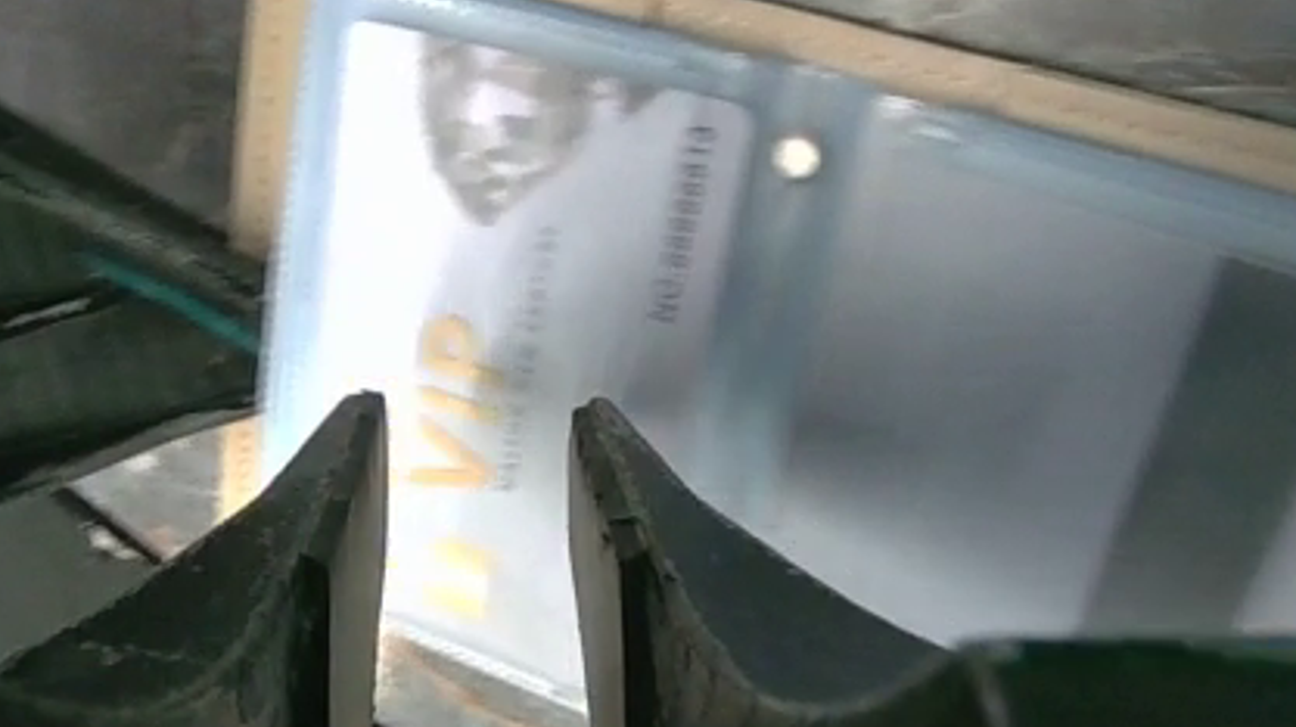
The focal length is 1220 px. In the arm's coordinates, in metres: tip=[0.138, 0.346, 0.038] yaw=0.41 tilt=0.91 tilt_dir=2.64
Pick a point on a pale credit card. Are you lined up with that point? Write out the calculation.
Pale credit card: pixel (529, 222)
Where the gripper would land, going straight down: (531, 400)
Offset right in the image ≈ 0.001 m
Offset up in the image ≈ 0.024 m
Image right, in the arm's axes = (cos(yaw), sin(yaw)) = (cos(0.41), sin(0.41)) = (0.917, 0.399)
Image up, in the arm's axes = (-sin(yaw), cos(yaw)) = (-0.399, 0.917)
Move = offset right × image right + offset up × image up = 0.001 × (0.917, 0.399) + 0.024 × (-0.399, 0.917) = (-0.009, 0.022) m
Target = tip + move = (0.138, 0.346) + (-0.009, 0.022) = (0.129, 0.368) m
Distance to move = √((-0.009)² + 0.022²) = 0.024 m
Lined up (within 0.02 m)? 0.024 ≥ 0.02, so no
